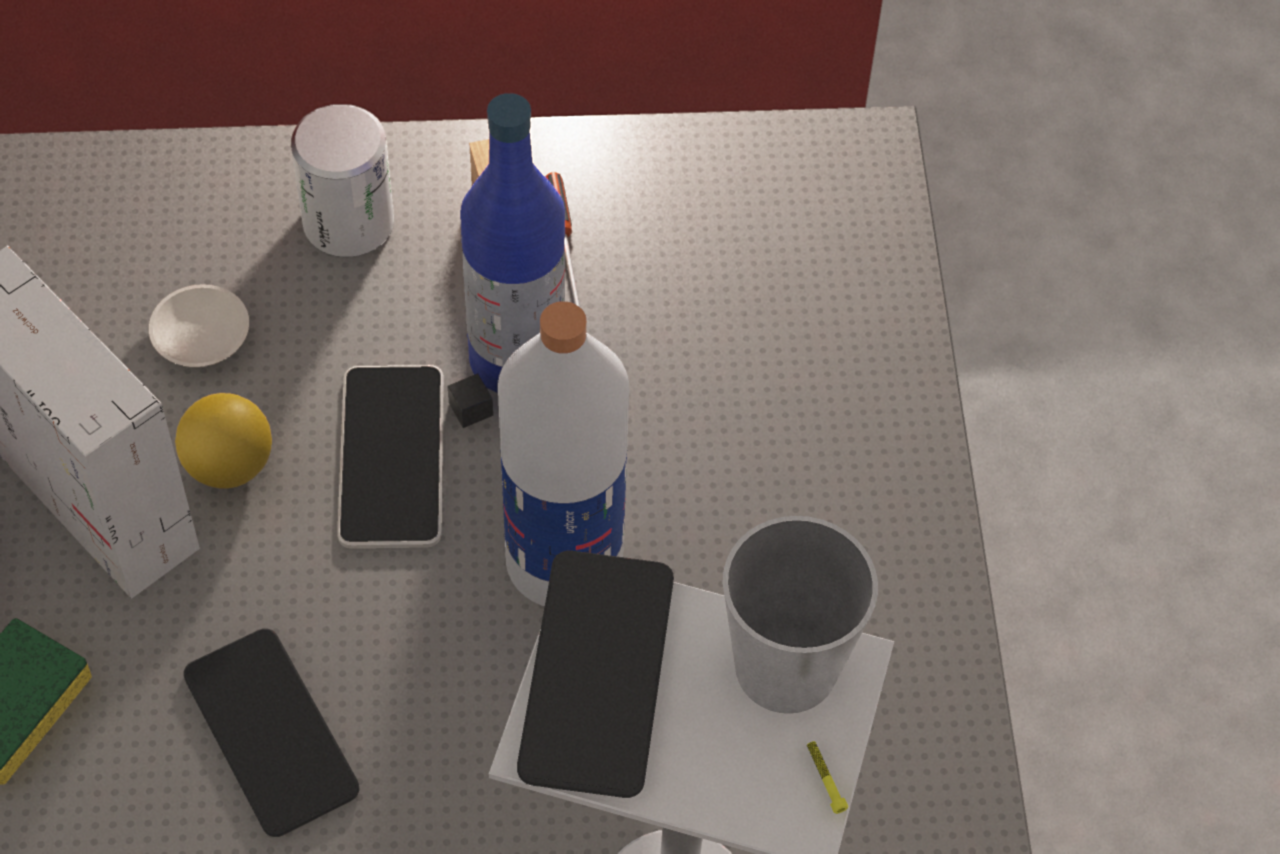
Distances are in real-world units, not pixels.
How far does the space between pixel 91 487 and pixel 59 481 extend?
0.082 meters

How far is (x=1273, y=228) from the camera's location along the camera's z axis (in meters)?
2.974

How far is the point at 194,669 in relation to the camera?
5.718ft

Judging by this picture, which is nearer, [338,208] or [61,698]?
[61,698]

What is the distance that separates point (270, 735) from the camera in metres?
1.717

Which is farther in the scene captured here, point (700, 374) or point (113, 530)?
point (700, 374)

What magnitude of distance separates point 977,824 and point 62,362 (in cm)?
71.3

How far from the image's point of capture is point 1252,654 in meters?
2.658

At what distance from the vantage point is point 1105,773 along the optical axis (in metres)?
2.577

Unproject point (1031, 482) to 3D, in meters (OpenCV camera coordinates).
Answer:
(0.449, 0.064, 2.769)

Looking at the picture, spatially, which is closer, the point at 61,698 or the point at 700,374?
the point at 61,698

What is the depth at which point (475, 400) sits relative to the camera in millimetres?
1851

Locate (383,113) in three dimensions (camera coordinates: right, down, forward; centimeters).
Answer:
(-25.2, -30.8, 236.9)

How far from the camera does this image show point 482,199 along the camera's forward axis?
171.4cm

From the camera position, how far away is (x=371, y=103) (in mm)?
2355

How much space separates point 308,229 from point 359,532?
10.95 inches

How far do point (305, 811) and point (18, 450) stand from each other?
0.348 metres

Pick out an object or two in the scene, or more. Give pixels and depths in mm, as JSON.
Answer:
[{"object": "cup", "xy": [796, 606], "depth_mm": 1412}, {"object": "phone", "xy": [596, 675], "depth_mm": 1400}]
